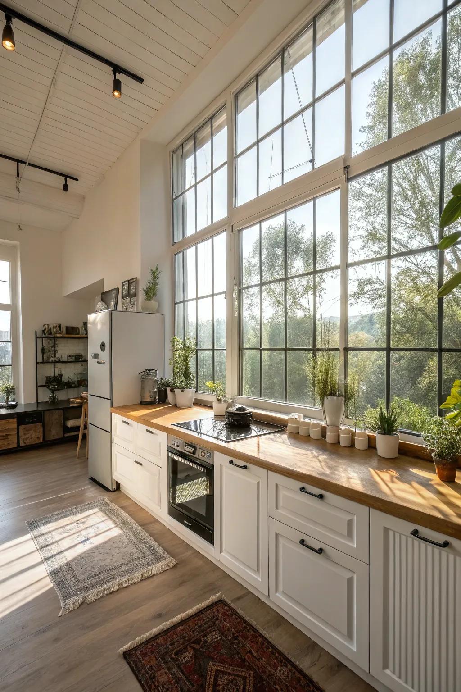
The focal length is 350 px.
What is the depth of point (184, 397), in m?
3.27
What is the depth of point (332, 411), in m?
2.00
